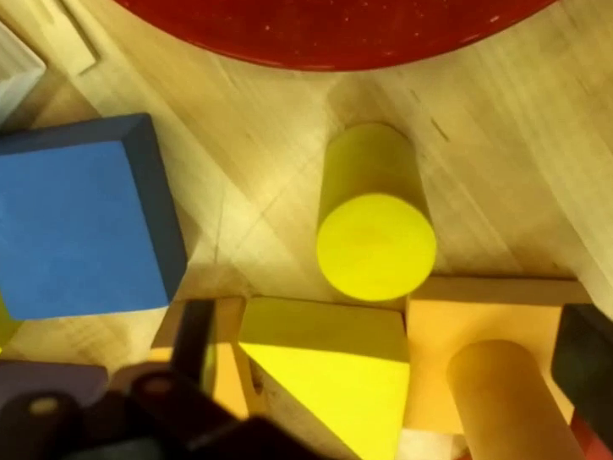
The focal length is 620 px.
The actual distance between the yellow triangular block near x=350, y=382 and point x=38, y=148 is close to 15.9 centimeters.
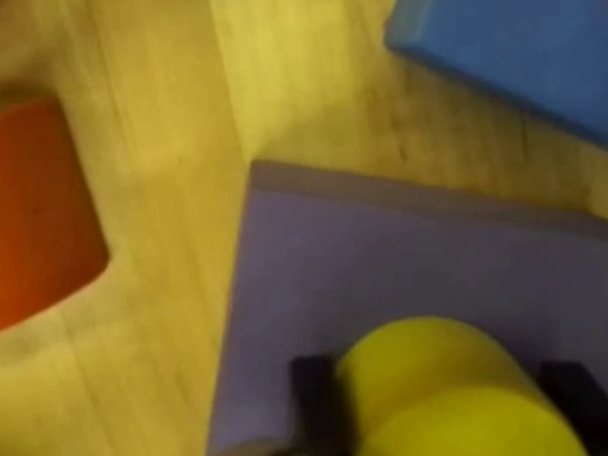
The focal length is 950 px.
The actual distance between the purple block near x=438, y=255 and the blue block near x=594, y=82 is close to 3.9 centimeters.
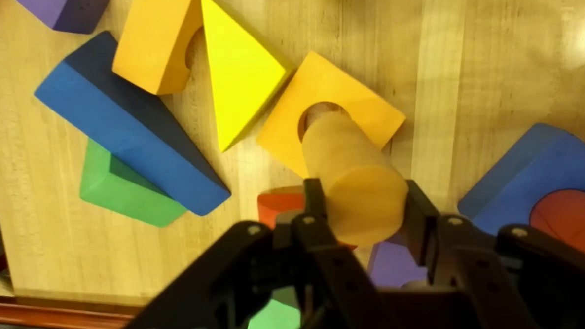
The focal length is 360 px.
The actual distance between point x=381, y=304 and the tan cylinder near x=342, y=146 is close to 9.9 centimeters.
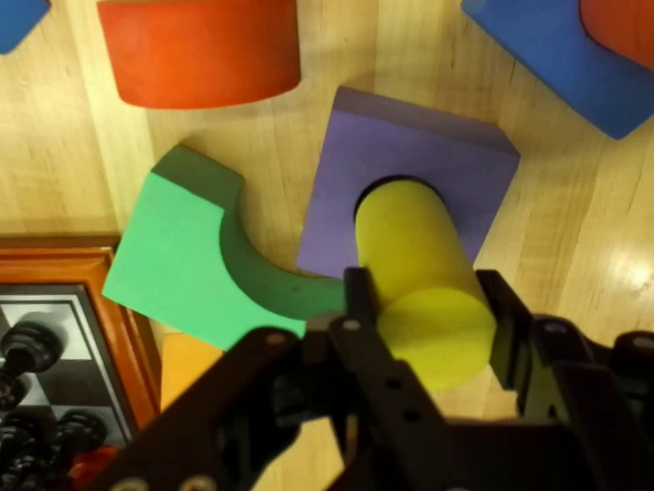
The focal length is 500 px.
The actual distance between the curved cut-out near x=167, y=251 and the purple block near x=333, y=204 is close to 8.0 centimeters.
